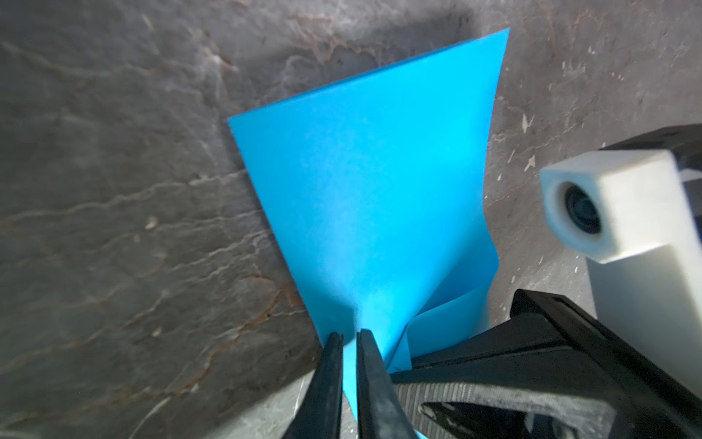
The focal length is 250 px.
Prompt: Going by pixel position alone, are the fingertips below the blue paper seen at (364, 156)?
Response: Yes

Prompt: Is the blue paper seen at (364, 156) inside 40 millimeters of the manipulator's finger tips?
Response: No

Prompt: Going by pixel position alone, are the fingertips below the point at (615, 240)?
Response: Yes

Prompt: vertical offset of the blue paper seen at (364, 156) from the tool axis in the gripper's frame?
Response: 66 millimeters up

